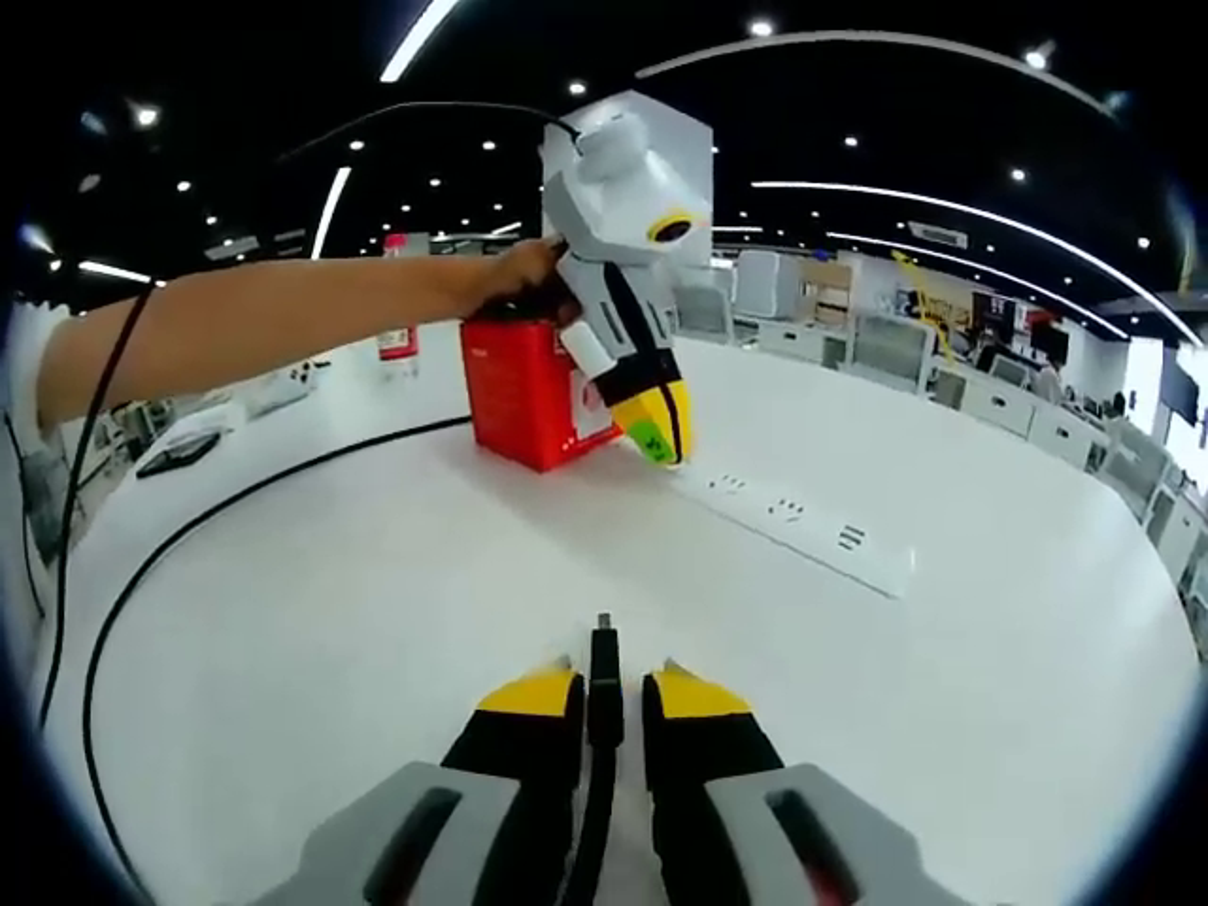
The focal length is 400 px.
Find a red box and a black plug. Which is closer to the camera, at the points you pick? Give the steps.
Red box: at (535, 389), depth ≈ 23.5 cm
Black plug: at (604, 665), depth ≈ 10.9 cm
Compare the depths: 10.9 < 23.5
Answer: black plug
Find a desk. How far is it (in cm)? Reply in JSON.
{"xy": [340, 642], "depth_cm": 12.6}
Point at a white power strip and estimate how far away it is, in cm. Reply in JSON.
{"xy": [803, 514], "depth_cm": 22.0}
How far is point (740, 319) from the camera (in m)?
2.07
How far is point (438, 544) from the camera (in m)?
0.19
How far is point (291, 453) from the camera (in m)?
0.30
